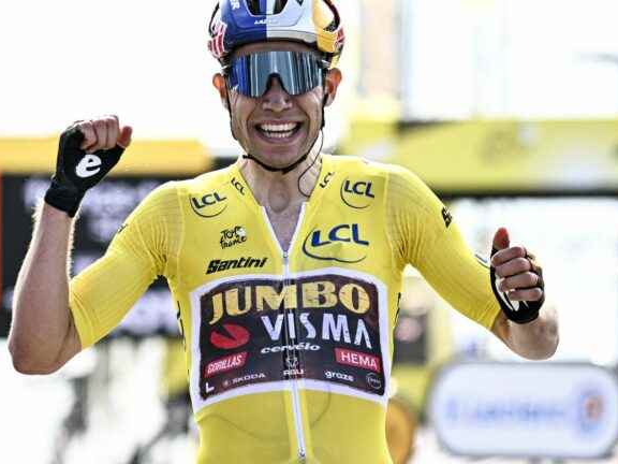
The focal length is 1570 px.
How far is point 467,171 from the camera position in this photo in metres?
17.6

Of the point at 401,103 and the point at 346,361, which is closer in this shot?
the point at 346,361

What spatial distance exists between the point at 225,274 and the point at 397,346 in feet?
43.8

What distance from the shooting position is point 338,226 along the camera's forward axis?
463 centimetres

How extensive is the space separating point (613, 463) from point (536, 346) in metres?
13.7

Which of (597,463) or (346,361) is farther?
(597,463)

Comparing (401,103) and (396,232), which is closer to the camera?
(396,232)

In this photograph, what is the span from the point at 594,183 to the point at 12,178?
668 centimetres

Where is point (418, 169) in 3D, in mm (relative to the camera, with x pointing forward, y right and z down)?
(17628, 1236, -706)

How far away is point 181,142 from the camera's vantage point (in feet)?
57.6

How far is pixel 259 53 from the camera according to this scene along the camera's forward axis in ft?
15.2

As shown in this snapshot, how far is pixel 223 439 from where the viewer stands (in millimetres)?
4472

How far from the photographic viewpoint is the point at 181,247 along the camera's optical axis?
4.63 m

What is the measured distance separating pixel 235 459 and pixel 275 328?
0.39 m

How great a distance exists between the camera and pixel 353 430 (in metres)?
4.47

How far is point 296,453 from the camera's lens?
4391mm

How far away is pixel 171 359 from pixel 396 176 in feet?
44.0

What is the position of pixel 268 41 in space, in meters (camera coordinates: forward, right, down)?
(4.67, -0.12, -0.57)

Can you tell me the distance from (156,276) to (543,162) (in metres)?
13.6

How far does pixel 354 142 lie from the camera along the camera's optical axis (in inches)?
698

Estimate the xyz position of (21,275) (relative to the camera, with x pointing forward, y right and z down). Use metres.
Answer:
(4.39, -0.81, 0.12)
